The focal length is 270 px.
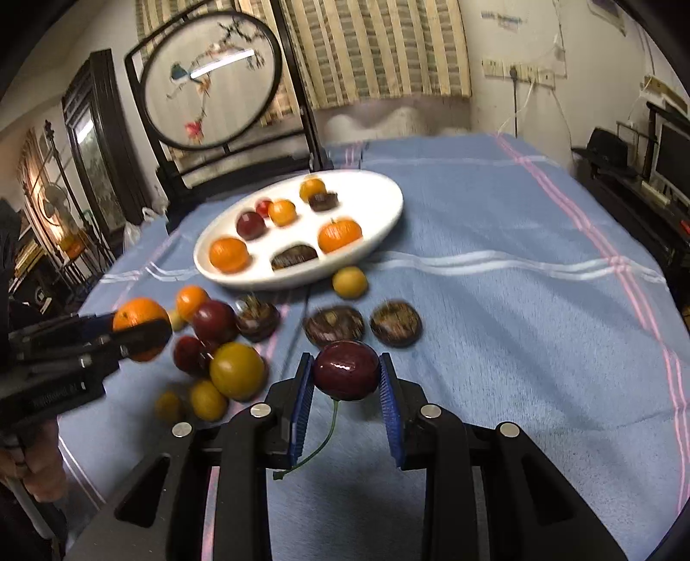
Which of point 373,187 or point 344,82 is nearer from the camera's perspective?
point 373,187

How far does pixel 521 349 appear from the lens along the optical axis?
0.150m

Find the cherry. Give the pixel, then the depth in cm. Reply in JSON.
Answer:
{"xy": [346, 376], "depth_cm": 10.4}

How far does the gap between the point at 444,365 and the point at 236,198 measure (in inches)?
19.39

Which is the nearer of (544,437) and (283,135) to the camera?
(544,437)

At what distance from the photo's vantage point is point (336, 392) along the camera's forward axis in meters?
0.105

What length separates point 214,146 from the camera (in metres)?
0.406

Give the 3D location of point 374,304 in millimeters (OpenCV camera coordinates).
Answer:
(22, 9, 213)

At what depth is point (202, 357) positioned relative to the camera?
0.187 m

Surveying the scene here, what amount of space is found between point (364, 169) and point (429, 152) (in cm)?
14.8

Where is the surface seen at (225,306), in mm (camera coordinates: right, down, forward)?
(-103, 10, 210)

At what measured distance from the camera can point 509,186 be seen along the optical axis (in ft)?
1.027

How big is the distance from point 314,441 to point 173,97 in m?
0.585

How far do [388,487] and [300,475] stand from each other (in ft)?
0.167

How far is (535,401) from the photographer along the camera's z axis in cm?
12.1

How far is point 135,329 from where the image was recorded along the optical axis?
0.115 m

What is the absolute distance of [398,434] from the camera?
0.071 m

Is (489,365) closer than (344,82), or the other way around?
(489,365)
